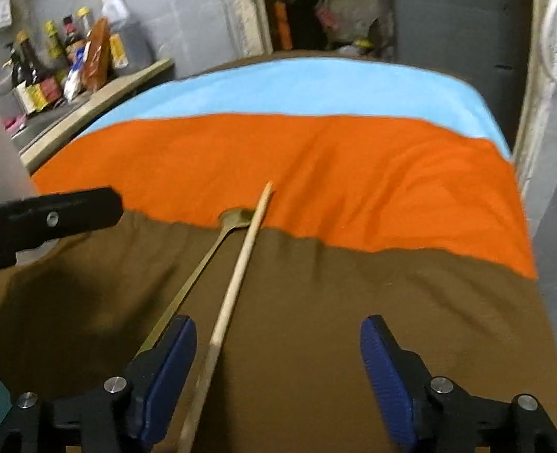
If I'm looking through this camera, how far away is the point at (25, 355) (mm)? No need to be exact. Digits only.
=> 135
Where in the image can you see a spoon?
=> (194, 273)
Locate the chopstick with one point.
=> (221, 336)
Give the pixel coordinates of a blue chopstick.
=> not in frame
What's the distance to the point at (408, 216) from the camera position (mm)? No need to be exact. Digits only.
=> 186
